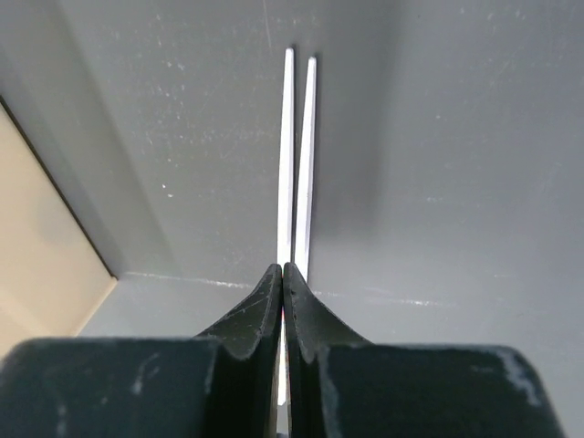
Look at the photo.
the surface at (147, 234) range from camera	18.4 cm
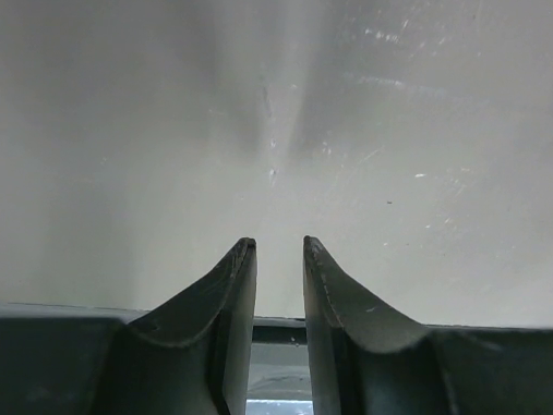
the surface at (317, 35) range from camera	13.3 cm
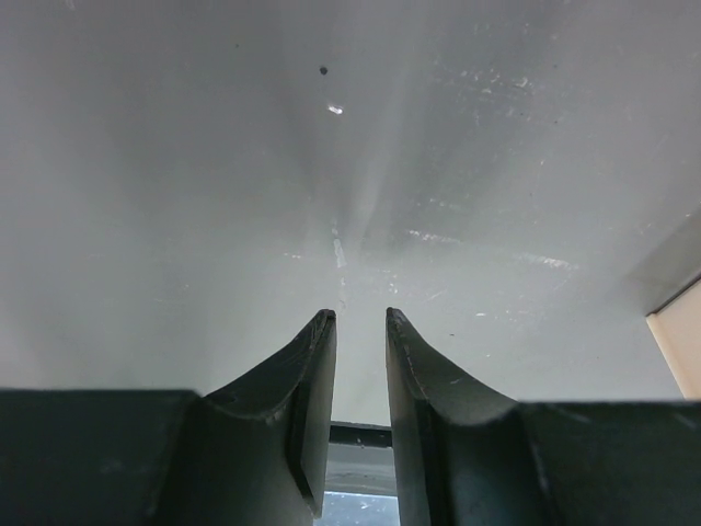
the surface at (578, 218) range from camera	15.3 cm
